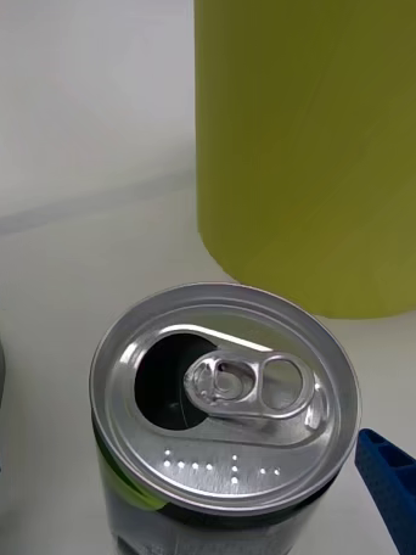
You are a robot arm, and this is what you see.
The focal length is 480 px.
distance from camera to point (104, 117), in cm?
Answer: 40 cm.
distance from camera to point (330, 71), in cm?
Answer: 17 cm.
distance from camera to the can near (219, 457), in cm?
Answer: 8 cm.
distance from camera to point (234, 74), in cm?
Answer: 20 cm.
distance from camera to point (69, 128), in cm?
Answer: 38 cm.
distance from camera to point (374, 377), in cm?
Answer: 23 cm.
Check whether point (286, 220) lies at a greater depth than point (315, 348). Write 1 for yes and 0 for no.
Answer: 1
